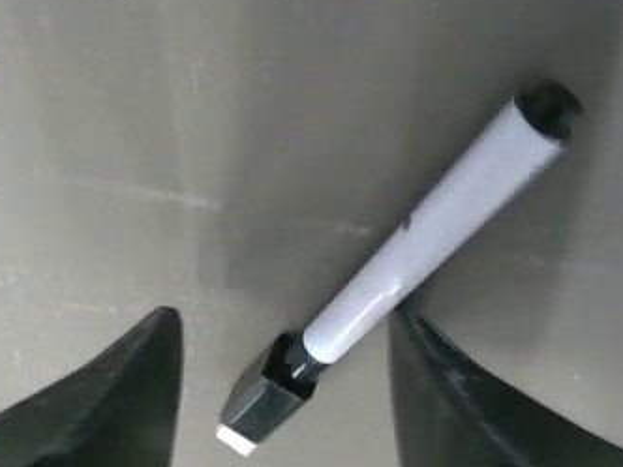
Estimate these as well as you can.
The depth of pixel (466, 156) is 122 mm.
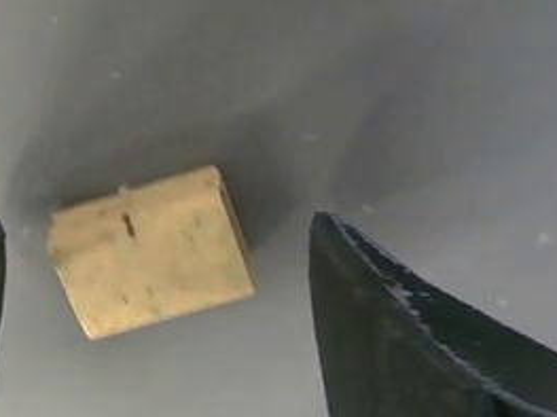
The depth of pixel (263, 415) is 181 mm.
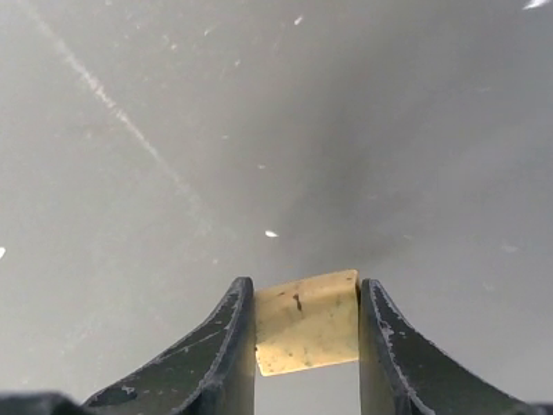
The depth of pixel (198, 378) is 83 mm.
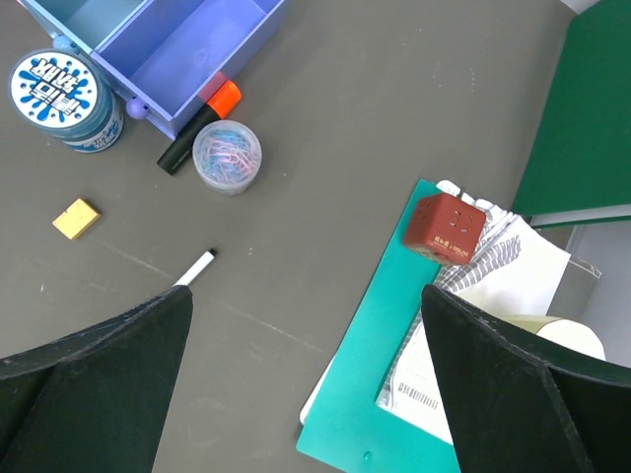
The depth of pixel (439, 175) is 442 mm.
